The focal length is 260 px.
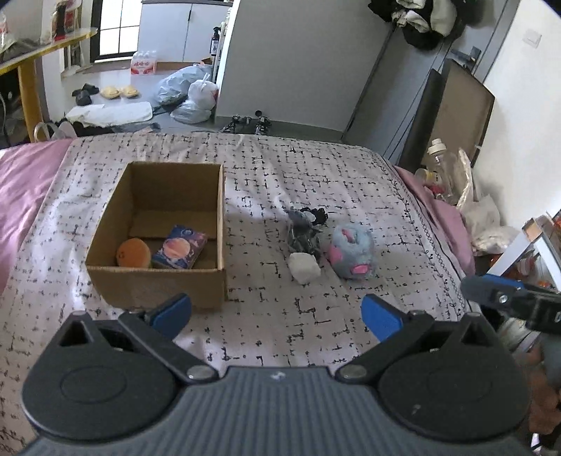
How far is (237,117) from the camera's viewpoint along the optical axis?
1.327 meters

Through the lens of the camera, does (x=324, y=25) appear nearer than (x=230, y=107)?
Yes

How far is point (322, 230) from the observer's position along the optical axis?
0.455 m

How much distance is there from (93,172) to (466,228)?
95.5 centimetres

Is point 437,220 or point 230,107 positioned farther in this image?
point 230,107

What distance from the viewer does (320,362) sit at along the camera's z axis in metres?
0.305

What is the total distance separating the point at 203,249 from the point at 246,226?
0.315ft

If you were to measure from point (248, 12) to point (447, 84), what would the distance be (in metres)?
1.022

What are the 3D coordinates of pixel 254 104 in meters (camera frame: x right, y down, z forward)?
(-0.137, -0.783, 1.439)

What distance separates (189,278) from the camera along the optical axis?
241 mm

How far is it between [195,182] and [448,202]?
0.725m

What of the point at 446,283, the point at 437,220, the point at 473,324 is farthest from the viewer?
the point at 437,220

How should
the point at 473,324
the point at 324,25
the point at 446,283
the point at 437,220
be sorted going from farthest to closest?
the point at 324,25, the point at 437,220, the point at 446,283, the point at 473,324

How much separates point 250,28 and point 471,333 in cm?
149.9

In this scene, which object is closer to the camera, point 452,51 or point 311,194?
point 311,194

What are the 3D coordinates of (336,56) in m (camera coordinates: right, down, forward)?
(0.352, -1.056, 1.261)

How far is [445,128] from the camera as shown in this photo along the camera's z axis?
70.6cm

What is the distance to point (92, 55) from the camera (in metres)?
1.870

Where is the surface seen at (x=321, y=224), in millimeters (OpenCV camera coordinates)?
(81, -17, 470)

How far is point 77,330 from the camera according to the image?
0.067 metres

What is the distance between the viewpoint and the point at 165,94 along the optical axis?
1360mm

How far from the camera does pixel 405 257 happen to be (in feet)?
1.566

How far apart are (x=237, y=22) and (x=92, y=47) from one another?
2273 mm
